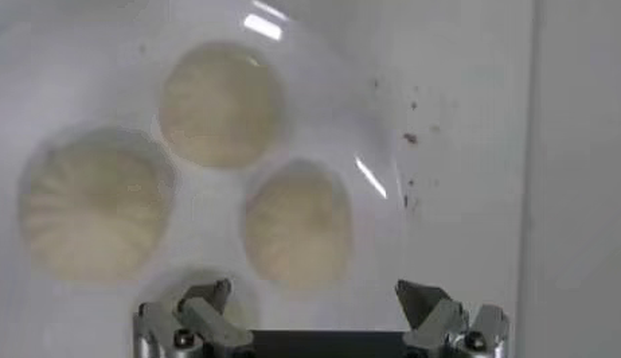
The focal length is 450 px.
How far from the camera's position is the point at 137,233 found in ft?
0.909

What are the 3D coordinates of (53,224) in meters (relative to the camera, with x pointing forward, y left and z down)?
(0.261, 0.155, 0.027)

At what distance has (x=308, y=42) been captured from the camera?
325 millimetres

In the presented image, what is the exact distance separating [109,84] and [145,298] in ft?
0.455

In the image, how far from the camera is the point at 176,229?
11.65 inches

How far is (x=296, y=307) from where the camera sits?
33.5cm

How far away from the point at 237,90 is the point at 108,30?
0.090m

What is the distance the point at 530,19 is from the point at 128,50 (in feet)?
1.324

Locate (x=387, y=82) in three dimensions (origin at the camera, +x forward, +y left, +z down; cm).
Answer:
(38.8, -6.6, -8.2)

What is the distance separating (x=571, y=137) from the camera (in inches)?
16.83

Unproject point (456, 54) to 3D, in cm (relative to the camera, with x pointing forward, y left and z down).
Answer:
(42.5, -13.6, -11.6)

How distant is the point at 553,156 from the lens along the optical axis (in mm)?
443

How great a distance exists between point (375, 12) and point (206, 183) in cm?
20.9

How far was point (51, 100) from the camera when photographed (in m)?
0.258

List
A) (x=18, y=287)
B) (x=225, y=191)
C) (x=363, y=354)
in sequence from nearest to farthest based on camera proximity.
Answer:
(x=363, y=354)
(x=18, y=287)
(x=225, y=191)

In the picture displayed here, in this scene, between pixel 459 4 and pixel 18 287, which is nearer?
pixel 18 287

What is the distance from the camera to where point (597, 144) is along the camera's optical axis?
0.406 m

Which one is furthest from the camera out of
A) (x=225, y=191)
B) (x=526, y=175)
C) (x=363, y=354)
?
(x=526, y=175)

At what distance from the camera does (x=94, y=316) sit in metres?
0.270

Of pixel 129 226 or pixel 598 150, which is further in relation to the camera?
pixel 598 150

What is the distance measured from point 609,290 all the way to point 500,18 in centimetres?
27.1

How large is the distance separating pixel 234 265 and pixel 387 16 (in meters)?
0.248

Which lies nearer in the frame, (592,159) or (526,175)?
(592,159)
